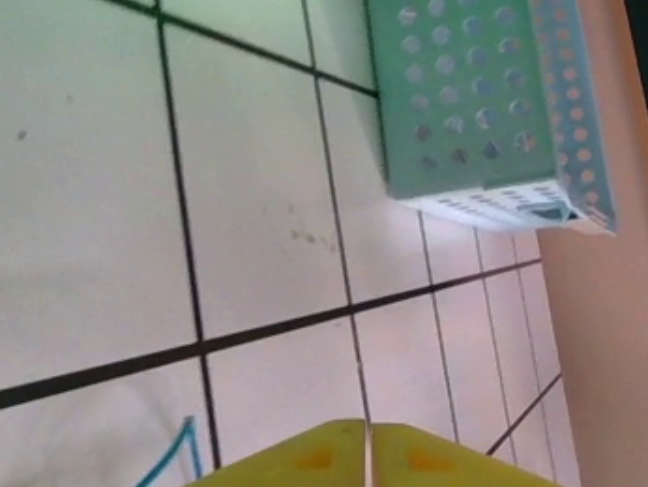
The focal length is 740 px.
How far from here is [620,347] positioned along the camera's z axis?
2.257 ft

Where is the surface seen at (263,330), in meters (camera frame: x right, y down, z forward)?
(-0.020, 0.028, 0.245)

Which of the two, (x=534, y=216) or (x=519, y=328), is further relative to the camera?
(x=519, y=328)

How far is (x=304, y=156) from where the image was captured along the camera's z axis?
0.29m

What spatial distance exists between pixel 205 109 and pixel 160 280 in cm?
6.1

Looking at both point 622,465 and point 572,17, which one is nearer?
point 572,17

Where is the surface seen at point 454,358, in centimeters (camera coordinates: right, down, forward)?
(7.1, 6.2, 40.6)

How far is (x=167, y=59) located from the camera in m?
0.22

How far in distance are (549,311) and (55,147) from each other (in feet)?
1.78

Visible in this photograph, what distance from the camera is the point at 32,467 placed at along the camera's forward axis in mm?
161

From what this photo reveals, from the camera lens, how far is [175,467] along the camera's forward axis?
19.9cm

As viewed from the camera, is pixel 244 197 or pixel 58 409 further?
pixel 244 197

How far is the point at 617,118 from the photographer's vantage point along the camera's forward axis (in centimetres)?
68.6

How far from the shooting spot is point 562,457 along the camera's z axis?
601 millimetres

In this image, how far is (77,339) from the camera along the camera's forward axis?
0.18 meters

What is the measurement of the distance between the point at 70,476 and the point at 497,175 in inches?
8.76

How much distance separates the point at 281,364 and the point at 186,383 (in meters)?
0.05

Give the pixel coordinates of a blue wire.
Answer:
(158, 469)
